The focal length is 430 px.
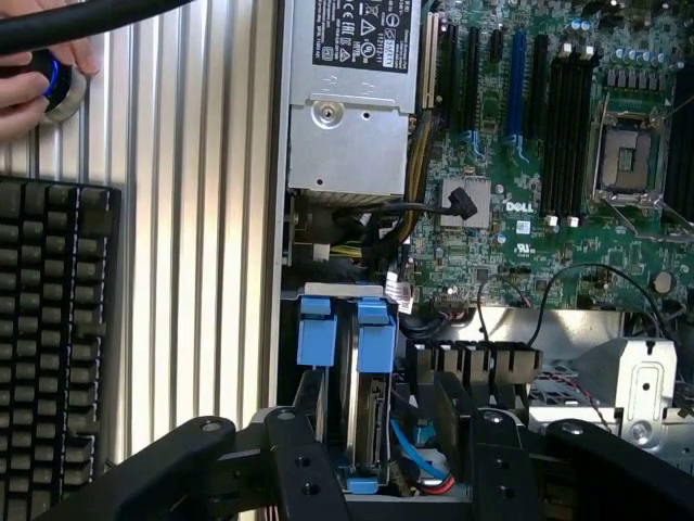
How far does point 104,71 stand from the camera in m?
0.369

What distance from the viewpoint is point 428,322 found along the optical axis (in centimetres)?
39.3

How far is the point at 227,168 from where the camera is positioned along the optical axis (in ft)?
1.271

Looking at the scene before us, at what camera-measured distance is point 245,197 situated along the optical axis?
39.1 centimetres

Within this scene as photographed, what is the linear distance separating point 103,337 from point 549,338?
0.418 meters

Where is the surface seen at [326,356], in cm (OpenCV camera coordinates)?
(-1.1, 5.2, 24.5)

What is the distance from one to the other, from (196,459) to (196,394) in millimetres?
347

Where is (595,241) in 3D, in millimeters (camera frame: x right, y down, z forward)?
(238, -23, 405)

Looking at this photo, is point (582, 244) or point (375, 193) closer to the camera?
point (375, 193)

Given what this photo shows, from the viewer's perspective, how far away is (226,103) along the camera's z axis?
38.2 centimetres

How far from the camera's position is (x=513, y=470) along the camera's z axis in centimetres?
8.3

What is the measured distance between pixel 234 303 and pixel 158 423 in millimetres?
138

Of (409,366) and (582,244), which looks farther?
(582,244)

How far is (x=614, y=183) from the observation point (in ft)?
1.308

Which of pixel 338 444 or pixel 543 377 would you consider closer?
pixel 338 444

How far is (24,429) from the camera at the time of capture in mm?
353

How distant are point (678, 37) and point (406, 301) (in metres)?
0.365
